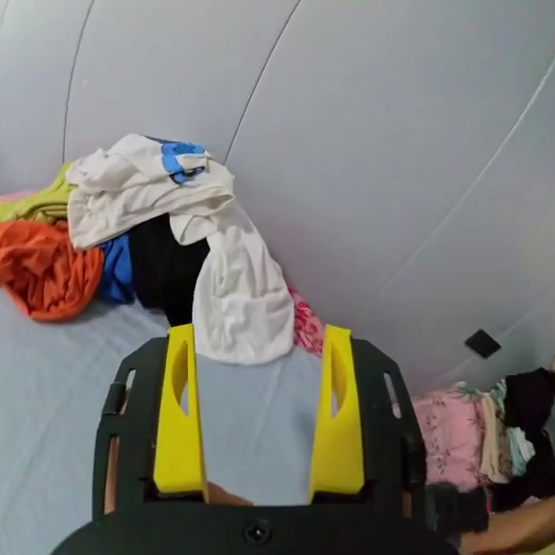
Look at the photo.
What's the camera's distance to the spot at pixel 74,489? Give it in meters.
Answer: 0.157
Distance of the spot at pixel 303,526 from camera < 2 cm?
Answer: Nope
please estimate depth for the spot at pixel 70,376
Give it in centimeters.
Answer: 24.9
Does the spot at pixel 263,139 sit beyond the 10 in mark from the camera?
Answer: Yep
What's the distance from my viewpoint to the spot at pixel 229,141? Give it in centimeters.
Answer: 70.0
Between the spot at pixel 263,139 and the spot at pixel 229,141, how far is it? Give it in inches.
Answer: 3.8
